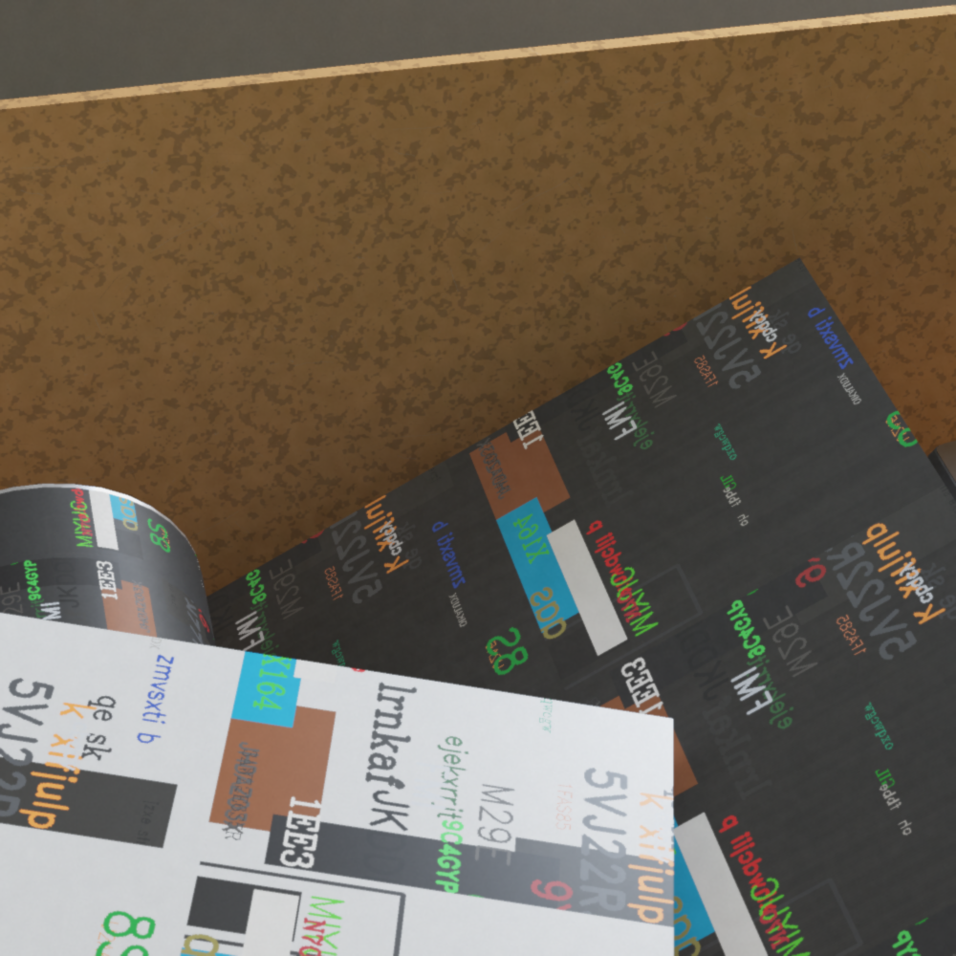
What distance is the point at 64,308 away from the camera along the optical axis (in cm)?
60.8

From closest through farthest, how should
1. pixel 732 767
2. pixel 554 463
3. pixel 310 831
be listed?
pixel 310 831 < pixel 732 767 < pixel 554 463

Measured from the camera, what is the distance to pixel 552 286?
63.4cm

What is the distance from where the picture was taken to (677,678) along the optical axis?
0.53 metres

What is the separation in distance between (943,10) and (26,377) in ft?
0.72

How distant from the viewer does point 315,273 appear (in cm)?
61.8

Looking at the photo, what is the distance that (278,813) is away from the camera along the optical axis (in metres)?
0.47

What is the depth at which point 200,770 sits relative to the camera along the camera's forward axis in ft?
1.55

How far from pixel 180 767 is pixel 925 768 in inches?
5.12

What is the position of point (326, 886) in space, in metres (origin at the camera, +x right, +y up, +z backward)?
(-0.025, -0.067, -0.453)

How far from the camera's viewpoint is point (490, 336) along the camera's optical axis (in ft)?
2.09

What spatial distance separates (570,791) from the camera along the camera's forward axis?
48.3 cm

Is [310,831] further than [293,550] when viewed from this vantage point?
No

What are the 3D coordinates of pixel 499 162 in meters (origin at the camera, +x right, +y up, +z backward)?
(0.005, 0.070, -0.612)

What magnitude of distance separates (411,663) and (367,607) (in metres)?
0.02

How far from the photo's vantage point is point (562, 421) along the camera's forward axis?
59.9cm

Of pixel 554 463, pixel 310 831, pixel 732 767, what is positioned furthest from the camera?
pixel 554 463

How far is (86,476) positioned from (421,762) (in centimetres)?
17.8

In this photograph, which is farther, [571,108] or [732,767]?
[571,108]

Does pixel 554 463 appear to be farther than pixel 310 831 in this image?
Yes

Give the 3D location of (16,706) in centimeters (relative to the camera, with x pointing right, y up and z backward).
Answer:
(-8.0, -4.0, -47.9)

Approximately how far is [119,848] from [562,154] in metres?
0.22

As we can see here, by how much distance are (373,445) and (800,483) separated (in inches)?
5.21
